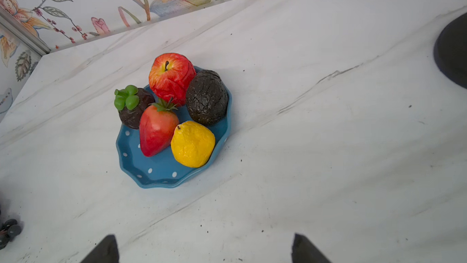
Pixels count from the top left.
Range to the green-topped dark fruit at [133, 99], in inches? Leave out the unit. 13.5
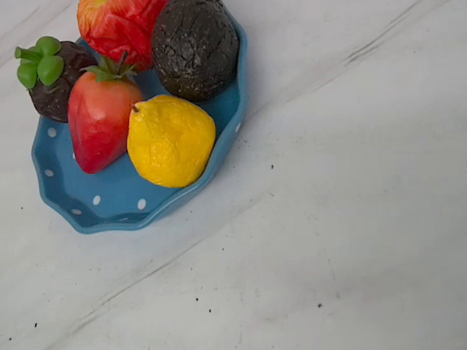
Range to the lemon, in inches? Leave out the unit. 10.1
